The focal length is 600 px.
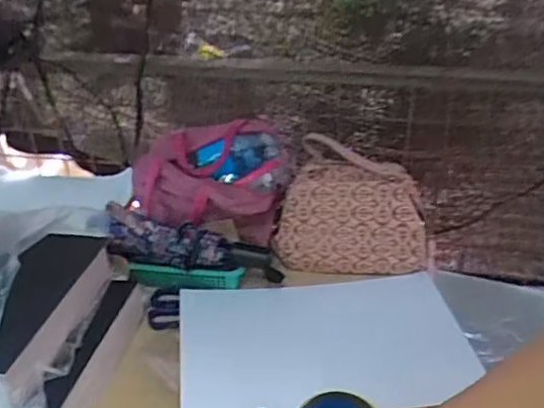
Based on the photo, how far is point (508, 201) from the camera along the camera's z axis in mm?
1106

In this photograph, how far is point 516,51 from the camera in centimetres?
106.5

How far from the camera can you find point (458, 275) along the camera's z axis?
1.098m

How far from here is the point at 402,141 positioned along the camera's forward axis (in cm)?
105.3

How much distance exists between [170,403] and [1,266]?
0.861 ft

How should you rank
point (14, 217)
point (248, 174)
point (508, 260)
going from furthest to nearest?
point (508, 260), point (248, 174), point (14, 217)

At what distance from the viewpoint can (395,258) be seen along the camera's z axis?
0.949 metres

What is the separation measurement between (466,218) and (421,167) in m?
0.135

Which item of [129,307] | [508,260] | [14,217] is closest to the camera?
[14,217]

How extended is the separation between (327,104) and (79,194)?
1.630ft

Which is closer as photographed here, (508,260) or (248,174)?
(248,174)

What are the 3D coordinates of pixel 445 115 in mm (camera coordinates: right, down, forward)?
(297, -151, 1033)

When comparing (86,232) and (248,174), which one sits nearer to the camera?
(86,232)

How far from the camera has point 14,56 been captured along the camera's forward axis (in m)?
1.021

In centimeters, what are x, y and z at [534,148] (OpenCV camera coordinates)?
(48.0, -10.0, 110.1)

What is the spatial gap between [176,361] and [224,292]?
0.166 m

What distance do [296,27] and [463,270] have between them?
21.22 inches

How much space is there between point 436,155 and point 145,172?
50.9 centimetres

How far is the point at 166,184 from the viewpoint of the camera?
95.6 cm

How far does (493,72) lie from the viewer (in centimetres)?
104.3

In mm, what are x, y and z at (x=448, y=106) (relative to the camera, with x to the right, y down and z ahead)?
(299, -164, 1022)

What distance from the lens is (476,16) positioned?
105.3cm

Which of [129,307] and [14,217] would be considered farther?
[129,307]
